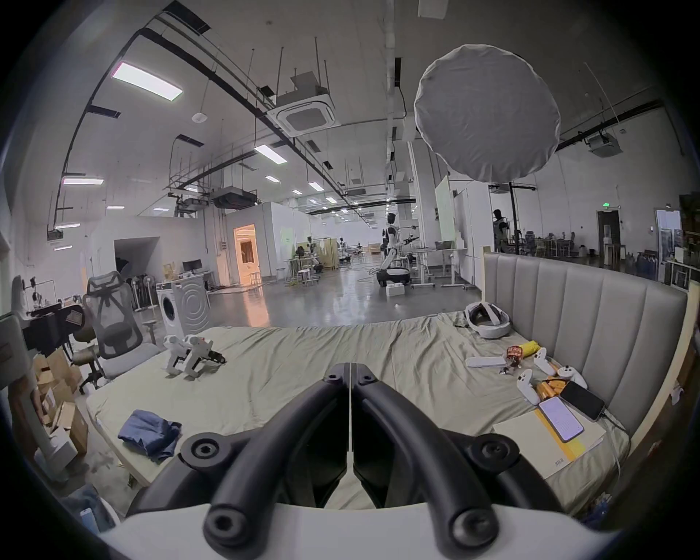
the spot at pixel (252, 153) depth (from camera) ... 4.30 meters
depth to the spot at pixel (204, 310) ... 2.49 meters
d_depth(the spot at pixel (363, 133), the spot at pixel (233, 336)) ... 4.95 meters
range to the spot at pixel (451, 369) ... 0.64 meters
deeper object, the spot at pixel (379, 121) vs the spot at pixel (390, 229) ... the spot at pixel (379, 121)
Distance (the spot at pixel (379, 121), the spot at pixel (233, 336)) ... 7.22 meters
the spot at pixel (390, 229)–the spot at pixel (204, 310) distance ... 3.68 meters
